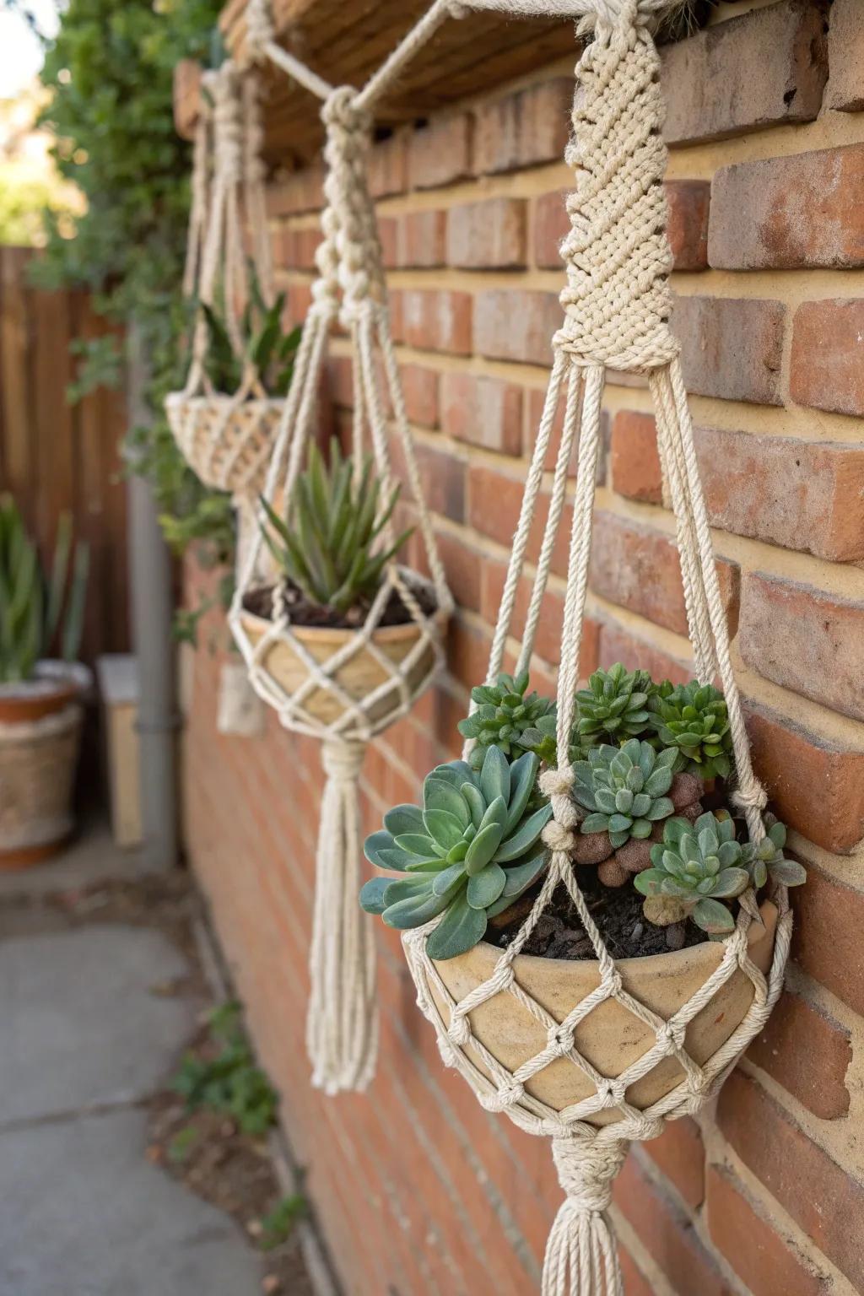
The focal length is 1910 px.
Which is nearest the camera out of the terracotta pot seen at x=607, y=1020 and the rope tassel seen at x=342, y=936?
Looks like the terracotta pot.
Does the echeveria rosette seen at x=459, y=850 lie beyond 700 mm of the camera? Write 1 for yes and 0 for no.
1
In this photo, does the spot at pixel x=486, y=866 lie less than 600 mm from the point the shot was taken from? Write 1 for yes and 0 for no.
0
